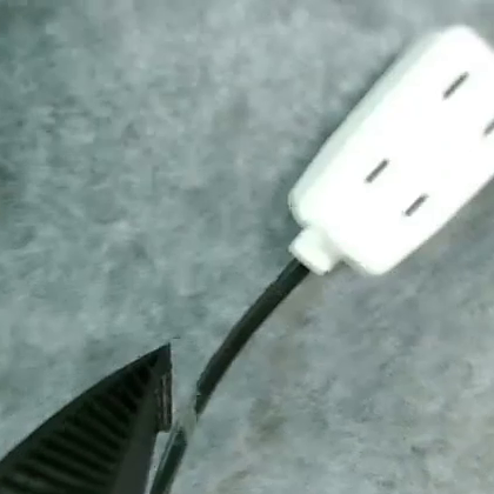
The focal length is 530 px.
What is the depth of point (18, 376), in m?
0.161
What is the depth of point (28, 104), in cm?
13.1
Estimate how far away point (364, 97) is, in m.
0.124
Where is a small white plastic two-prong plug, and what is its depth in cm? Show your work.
Pixel: (448, 117)
Opposite edges: (354, 110), (455, 212)
Span in the image = √((455 - 354)² + (212 - 110)²) = 144 px
Actual span ≈ 3.2 cm
Depth = focal length × actual span / span in the image = 530 × 3.2 / 144 = 11.8 cm
